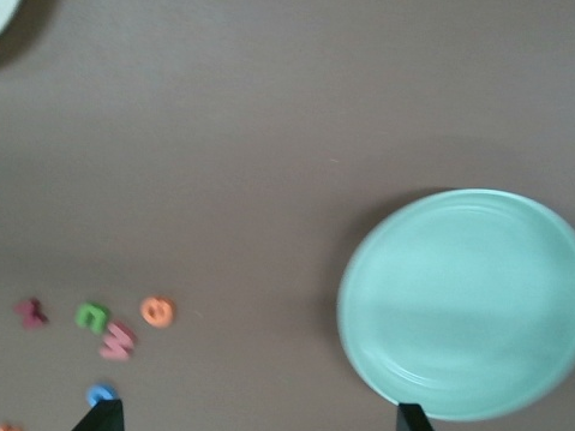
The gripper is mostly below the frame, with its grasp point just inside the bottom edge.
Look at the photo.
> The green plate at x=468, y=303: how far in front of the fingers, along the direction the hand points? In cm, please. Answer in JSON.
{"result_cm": 22.2}
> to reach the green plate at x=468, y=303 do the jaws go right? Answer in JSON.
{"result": true}
